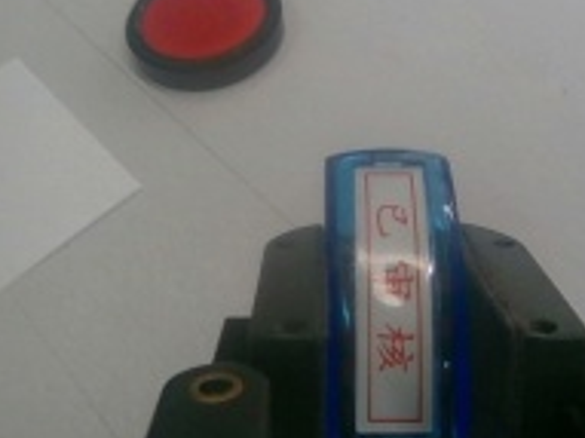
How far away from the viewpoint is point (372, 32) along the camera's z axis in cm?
29.4

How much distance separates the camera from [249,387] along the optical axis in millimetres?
72

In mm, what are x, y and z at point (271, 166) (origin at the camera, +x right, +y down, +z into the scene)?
(-8, -20, 261)

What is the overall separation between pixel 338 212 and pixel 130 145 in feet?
0.624

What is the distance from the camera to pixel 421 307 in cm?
9.3

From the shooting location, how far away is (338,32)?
0.297m

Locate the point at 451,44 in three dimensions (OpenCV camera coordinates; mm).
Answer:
(69, -75, 284)

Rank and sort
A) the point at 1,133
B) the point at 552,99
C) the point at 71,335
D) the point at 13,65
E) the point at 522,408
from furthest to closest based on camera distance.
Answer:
1. the point at 13,65
2. the point at 1,133
3. the point at 552,99
4. the point at 71,335
5. the point at 522,408

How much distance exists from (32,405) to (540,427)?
19.0cm

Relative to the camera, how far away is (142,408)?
0.706ft

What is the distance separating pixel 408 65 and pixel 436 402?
21.2 centimetres

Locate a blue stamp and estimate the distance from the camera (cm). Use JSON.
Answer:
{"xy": [393, 317], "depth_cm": 9.3}

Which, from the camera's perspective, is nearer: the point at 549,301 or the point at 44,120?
the point at 549,301

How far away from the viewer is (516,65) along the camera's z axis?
27.3cm

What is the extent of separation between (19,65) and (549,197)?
239 millimetres

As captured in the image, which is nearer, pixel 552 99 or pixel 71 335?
pixel 71 335

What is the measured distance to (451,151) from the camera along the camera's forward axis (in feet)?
0.831

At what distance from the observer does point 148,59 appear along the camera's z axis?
0.940 ft
